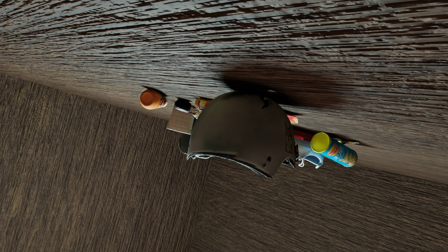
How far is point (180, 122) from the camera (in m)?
1.26
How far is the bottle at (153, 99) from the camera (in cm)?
110.6
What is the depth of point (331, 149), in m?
1.10
